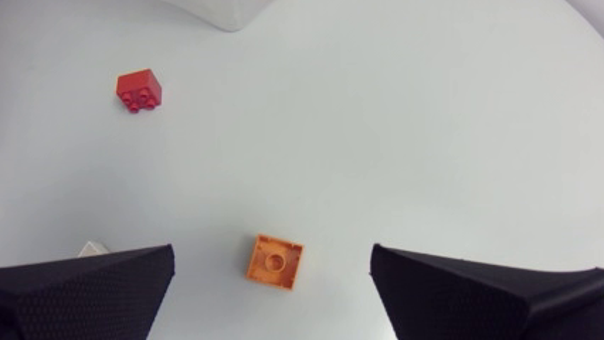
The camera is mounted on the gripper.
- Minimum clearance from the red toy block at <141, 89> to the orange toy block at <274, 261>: 14.4 cm
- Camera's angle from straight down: 20°
